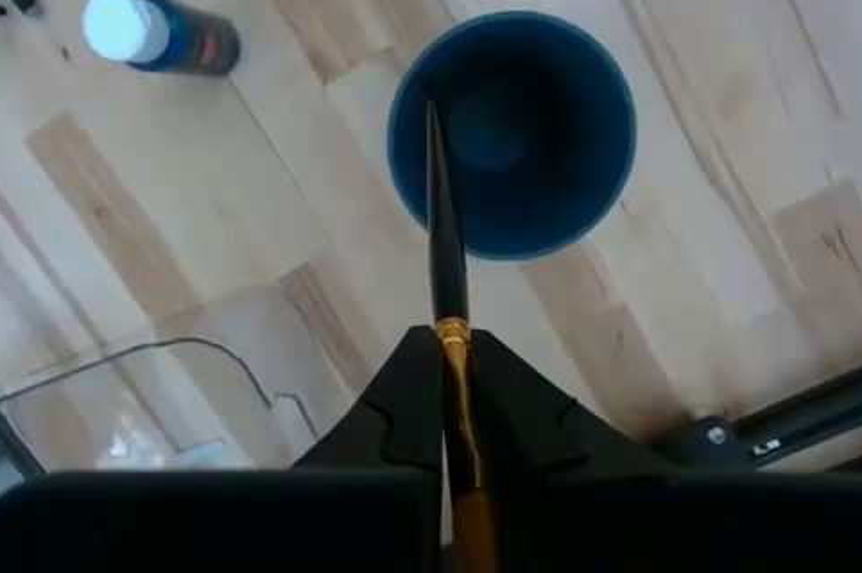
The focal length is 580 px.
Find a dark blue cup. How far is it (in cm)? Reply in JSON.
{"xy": [547, 153], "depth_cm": 28.1}
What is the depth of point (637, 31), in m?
0.302
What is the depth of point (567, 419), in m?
0.070
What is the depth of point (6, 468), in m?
0.414
